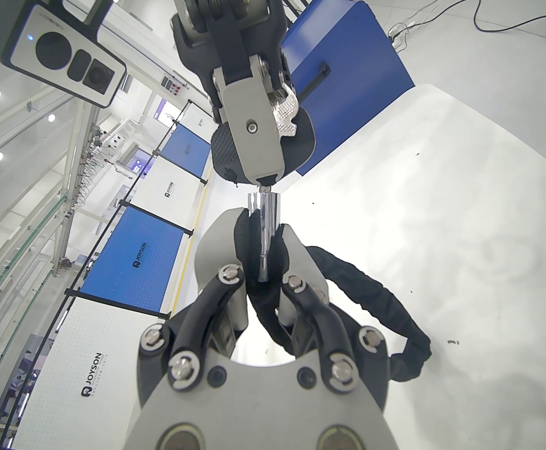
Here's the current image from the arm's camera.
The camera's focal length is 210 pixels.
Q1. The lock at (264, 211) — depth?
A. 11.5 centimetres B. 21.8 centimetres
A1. A

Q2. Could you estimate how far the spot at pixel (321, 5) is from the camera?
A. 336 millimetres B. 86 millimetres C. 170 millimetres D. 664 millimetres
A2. D

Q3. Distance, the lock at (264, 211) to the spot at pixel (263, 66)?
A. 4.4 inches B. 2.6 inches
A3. B

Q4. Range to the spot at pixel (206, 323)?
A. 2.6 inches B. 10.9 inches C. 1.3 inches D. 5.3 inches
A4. A

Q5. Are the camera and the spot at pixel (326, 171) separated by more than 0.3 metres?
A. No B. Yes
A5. B

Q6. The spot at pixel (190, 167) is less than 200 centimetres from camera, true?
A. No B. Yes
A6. A

